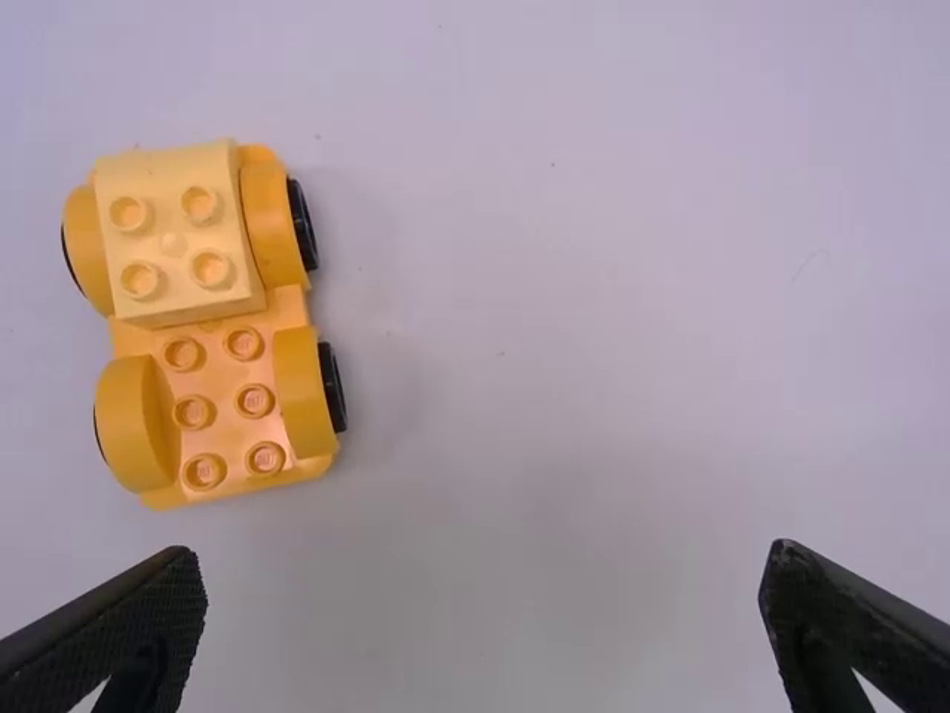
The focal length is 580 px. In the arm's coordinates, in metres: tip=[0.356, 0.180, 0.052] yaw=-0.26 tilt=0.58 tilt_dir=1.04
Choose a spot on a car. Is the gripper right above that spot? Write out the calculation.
Car: at (210, 318)
Spot straight below the gripper: (432, 502)
Offset right in the image ≈ -0.060 m
Offset up in the image ≈ 0.052 m
Image right, in the arm's axes = (cos(yaw), sin(yaw)) = (cos(-0.26), sin(-0.26)) = (0.966, -0.257)
Image up, in the arm's axes = (-sin(yaw), cos(yaw)) = (0.257, 0.966)
Move = offset right · image right + offset up · image up = -0.060 · (0.966, -0.257) + 0.052 · (0.257, 0.966) = (-0.045, 0.066) m
Target = tip + move = (0.356, 0.180) + (-0.045, 0.066) = (0.311, 0.246) m
Length of the move = √((-0.045)² + 0.066²) = 0.080 m
Lined up (within 0.02 m)? 0.080 ≥ 0.02, so no
